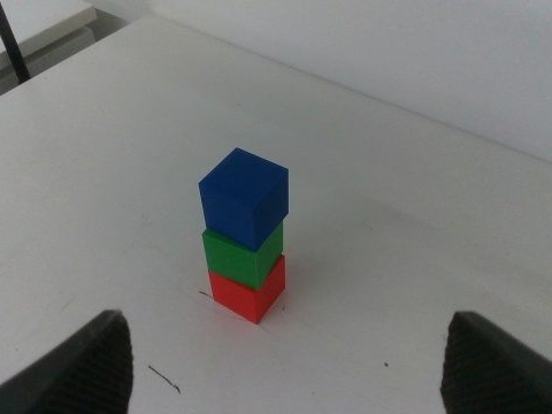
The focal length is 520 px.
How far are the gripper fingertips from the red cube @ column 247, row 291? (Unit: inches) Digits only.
13.2

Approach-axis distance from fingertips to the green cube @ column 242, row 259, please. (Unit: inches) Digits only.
11.0

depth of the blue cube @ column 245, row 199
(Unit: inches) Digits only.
14.8

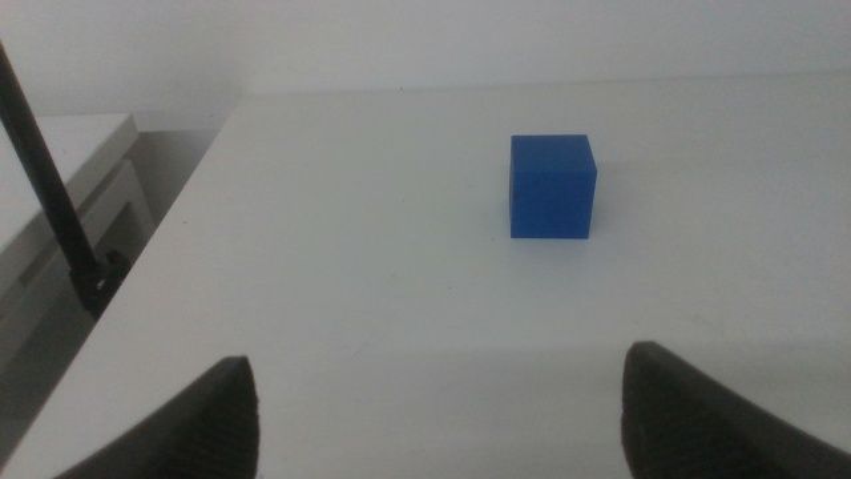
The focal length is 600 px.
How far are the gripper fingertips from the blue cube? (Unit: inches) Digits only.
10.0

